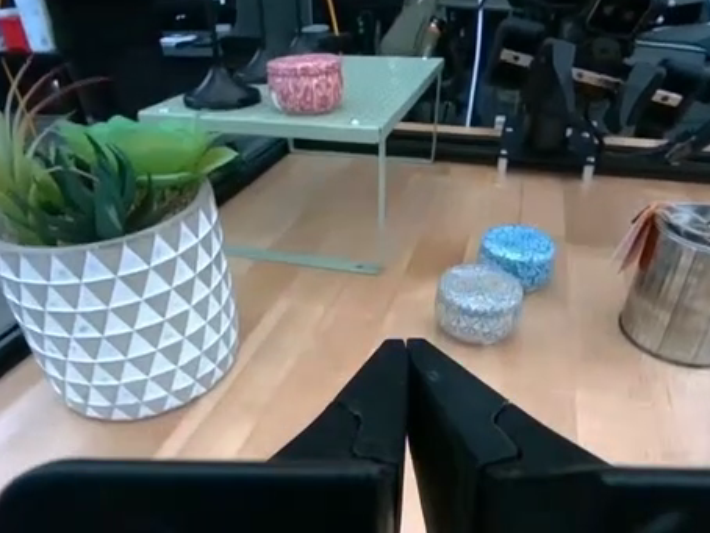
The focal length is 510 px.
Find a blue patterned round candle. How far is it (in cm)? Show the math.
Pixel: (518, 246)
Edge pixels: (488, 230), (551, 273)
Apparent span = √((551 − 488)² + (273 − 230)²) = 76 px
Real span ≈ 6.3 cm
Distance = focal length × real span / apparent span = 510 × 6.3 / 76 = 42.3 cm
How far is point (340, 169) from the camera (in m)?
0.68
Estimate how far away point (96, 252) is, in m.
0.25
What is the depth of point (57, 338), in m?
0.28
